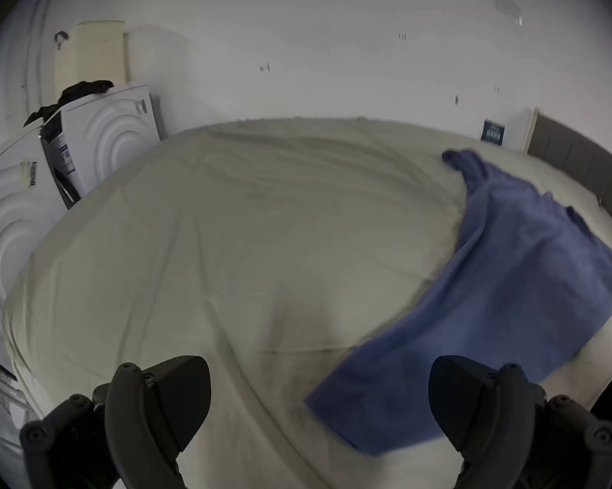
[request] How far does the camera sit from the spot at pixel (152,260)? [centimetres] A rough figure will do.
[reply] roughly 21 centimetres
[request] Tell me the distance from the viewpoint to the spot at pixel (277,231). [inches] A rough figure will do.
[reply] roughly 9 inches
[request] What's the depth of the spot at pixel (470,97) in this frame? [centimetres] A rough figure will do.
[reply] roughly 77 centimetres
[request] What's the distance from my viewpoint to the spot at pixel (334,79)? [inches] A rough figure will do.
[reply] roughly 33 inches
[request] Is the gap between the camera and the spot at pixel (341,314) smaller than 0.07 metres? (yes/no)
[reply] no
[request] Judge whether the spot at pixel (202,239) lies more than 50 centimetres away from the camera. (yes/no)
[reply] no
